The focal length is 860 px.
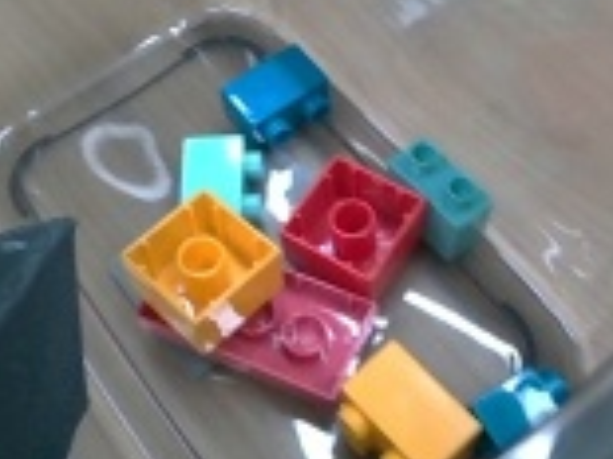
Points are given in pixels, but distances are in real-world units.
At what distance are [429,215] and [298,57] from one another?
0.073m

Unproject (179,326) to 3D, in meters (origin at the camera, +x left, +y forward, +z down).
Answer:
(0.035, 0.240, 0.027)

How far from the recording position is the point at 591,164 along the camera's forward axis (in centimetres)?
22.1

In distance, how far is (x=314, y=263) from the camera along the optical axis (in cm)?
25.1

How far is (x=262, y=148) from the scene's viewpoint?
0.290m

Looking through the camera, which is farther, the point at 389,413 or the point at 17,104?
the point at 17,104

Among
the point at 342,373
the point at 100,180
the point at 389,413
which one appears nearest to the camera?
the point at 389,413

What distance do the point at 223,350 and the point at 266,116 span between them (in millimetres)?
80

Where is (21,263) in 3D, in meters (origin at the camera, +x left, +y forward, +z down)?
(0.028, 0.085, 0.003)

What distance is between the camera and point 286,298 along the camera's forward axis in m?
0.252

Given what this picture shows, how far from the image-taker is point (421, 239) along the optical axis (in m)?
0.272

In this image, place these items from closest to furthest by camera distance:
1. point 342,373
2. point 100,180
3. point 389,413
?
point 389,413
point 342,373
point 100,180

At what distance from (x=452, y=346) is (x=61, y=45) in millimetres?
172

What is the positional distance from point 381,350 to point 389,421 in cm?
2.8

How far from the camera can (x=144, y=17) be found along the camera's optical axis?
1.050ft

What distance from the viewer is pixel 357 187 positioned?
0.263m

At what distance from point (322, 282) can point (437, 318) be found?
1.51 inches

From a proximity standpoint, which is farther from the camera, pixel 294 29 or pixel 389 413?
pixel 294 29

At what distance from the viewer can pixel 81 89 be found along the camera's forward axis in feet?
1.033

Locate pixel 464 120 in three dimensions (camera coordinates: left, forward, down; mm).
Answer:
(-48, 260, -33)

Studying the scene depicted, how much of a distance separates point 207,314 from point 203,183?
55 mm

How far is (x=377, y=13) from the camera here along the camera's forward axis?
10.46 inches

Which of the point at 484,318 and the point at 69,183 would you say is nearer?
the point at 484,318
